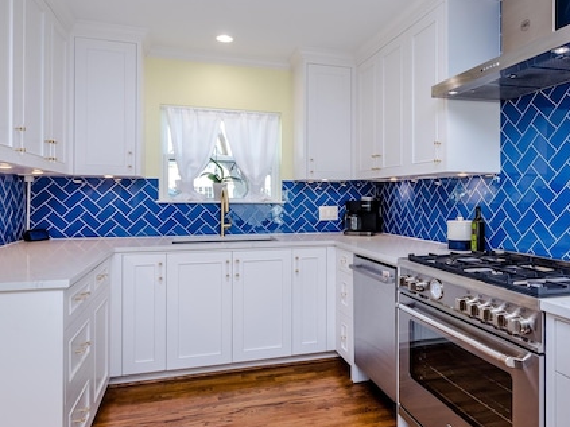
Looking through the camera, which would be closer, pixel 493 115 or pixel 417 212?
pixel 493 115

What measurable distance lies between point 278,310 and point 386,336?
39.4 inches

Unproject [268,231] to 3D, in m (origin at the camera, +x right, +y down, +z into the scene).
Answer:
(-0.13, 0.15, 3.79)

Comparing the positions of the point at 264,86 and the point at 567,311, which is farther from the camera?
the point at 264,86

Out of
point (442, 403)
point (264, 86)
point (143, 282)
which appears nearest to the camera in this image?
point (442, 403)

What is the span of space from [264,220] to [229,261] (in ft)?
2.44

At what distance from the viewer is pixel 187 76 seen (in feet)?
12.0

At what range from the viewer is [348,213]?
3.66m

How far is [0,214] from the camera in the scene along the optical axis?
294 centimetres

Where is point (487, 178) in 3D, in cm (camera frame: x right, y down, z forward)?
(121, -21, 248)

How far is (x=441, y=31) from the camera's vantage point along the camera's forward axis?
7.52 feet

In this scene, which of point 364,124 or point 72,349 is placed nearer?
point 72,349

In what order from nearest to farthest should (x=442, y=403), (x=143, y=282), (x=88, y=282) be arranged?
(x=442, y=403), (x=88, y=282), (x=143, y=282)

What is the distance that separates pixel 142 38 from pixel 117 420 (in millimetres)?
2474

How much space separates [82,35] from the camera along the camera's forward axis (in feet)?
10.2

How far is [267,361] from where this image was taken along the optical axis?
3302 mm

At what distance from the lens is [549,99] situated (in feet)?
6.55

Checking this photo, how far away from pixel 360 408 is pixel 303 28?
249 centimetres

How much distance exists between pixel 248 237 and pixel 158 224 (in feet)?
2.36

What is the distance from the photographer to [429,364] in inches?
78.8

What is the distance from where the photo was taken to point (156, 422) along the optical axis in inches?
101

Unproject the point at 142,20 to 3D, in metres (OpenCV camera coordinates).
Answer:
(-0.95, -1.30, 3.00)

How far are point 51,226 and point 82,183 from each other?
38 cm
